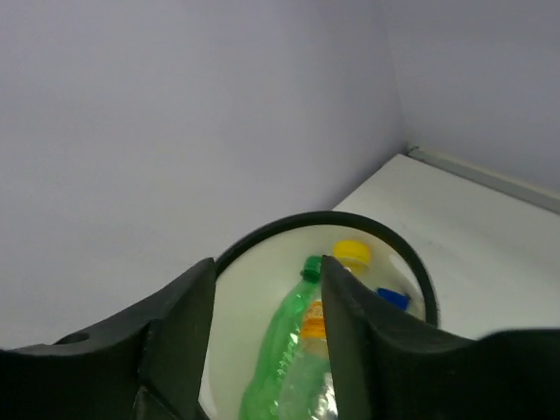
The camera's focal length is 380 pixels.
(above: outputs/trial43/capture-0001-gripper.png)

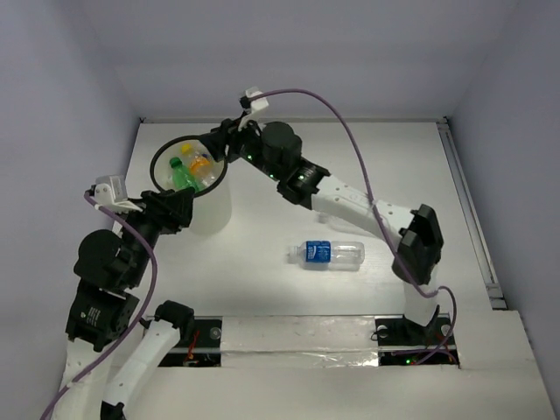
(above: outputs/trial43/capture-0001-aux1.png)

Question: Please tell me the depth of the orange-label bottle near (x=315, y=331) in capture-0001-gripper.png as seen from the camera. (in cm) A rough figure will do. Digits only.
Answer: 27

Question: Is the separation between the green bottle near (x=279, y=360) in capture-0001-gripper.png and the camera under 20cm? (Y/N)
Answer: N

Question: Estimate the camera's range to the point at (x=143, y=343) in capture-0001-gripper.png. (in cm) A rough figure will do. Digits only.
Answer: 7

